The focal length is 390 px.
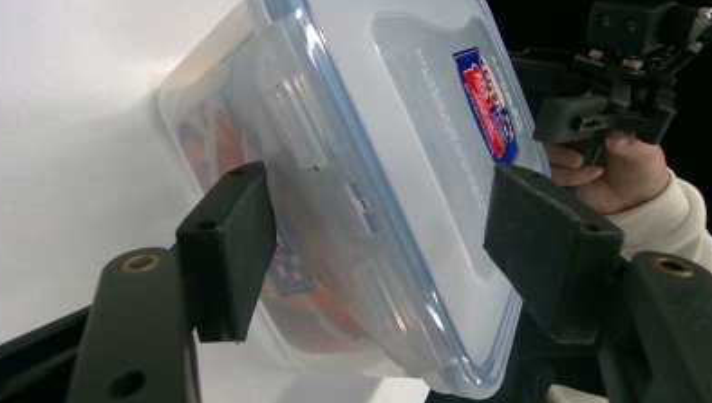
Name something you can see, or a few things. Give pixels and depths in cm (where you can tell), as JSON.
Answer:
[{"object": "blurred red-and-blue label", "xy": [487, 102], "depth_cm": 16.2}, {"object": "container lid", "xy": [425, 165]}]

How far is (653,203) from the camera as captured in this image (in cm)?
28.0

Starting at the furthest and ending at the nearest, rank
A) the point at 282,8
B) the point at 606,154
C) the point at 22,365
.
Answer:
the point at 606,154 → the point at 282,8 → the point at 22,365

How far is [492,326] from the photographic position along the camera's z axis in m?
0.112

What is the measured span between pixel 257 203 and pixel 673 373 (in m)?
0.073

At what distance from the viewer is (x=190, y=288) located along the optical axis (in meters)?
0.064

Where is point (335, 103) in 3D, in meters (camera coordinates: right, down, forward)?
(-0.004, -0.020, 0.081)

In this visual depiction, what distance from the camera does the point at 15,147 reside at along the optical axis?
0.300 feet

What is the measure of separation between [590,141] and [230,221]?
0.834 ft

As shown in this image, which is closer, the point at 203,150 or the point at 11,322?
the point at 11,322

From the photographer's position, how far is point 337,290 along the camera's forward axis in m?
0.104

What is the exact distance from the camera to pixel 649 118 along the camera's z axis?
0.217 meters

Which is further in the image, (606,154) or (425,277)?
(606,154)

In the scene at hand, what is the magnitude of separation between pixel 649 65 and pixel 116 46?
0.953 feet

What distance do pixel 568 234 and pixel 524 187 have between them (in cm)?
1.6

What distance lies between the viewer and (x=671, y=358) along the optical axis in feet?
0.161

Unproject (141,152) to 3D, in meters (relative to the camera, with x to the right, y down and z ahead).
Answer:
(-0.063, -0.014, 0.115)

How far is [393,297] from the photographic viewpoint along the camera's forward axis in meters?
0.092
